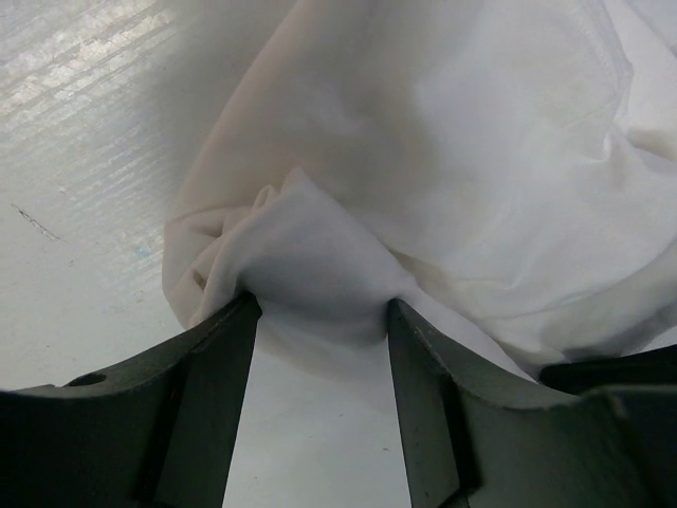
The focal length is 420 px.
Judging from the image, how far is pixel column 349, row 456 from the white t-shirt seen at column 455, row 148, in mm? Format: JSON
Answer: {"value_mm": 194}
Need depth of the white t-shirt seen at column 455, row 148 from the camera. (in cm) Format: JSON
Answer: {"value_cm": 15.8}
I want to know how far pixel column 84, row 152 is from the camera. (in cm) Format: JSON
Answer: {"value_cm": 13.1}
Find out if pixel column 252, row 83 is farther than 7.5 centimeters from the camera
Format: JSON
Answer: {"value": true}
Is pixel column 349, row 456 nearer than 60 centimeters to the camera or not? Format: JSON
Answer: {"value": true}
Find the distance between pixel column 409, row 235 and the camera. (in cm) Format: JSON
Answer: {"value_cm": 17.1}
